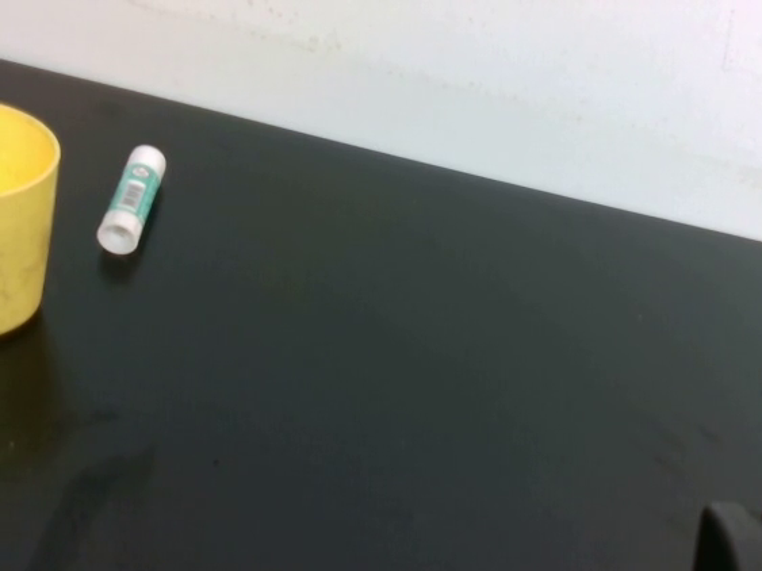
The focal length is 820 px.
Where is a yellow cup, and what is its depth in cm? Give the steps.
Position in the image: (29, 142)
Endpoints: (30, 117), (30, 317)
Size in pixels = 317 − 117 = 200 px
True size ≈ 9.2 cm
Distance from the camera = focal length × true size ÷ size in pixels = 820 × 9.2 ÷ 200 = 37.7 cm
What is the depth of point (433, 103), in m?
0.610
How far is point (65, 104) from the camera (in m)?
0.543
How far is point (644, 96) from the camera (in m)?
0.615
